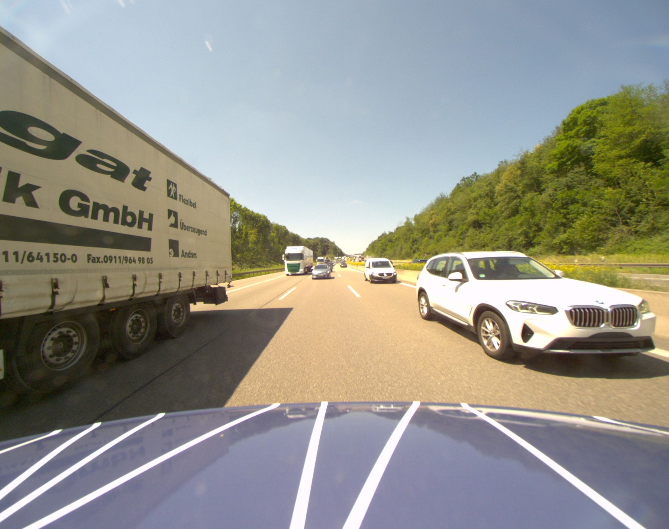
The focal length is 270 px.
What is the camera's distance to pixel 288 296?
13846 mm

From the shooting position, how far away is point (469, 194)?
75917mm

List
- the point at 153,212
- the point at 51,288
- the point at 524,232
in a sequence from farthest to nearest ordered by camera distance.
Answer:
the point at 524,232, the point at 153,212, the point at 51,288

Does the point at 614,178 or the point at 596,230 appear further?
the point at 614,178

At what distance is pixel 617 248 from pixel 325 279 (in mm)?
33930

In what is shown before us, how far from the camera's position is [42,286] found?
116 inches

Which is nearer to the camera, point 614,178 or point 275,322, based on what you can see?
point 275,322

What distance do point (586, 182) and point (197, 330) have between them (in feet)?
174

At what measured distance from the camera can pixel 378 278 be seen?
1981cm

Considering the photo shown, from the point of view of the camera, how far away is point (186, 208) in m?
6.19

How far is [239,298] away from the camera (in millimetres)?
13365

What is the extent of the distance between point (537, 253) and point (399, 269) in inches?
1283

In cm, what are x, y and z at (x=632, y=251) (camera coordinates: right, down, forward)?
(3164, -139, 3045)

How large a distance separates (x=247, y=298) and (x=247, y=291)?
3.75 meters

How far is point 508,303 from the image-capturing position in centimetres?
478

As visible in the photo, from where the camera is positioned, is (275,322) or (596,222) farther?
(596,222)

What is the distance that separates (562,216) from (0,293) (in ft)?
171

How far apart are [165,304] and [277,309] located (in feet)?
15.8

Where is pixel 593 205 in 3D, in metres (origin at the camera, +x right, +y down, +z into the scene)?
(32.90, -7.49, 36.26)

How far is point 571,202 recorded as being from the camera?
40.3 m

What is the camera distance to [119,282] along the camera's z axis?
4082 mm

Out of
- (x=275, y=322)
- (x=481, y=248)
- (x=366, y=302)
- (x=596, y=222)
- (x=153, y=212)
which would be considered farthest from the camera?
(x=481, y=248)

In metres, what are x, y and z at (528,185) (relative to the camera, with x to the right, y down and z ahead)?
(38.92, -15.73, 56.79)
